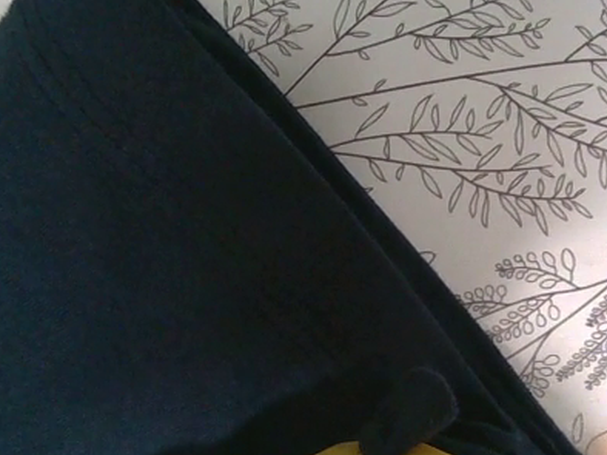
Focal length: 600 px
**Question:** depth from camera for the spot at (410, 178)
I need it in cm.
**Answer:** Estimated at 12.5 cm.

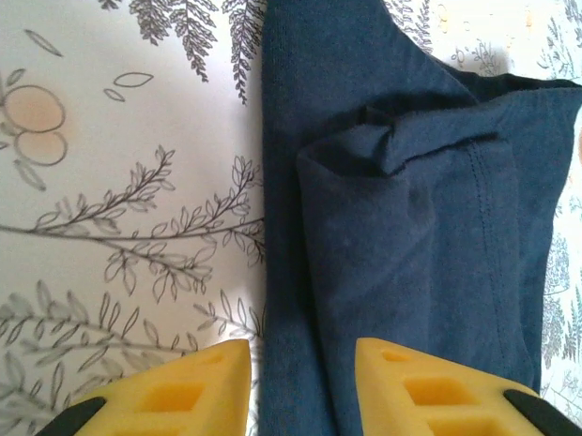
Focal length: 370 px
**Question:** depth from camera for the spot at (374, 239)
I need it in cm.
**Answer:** Estimated at 11.0 cm.

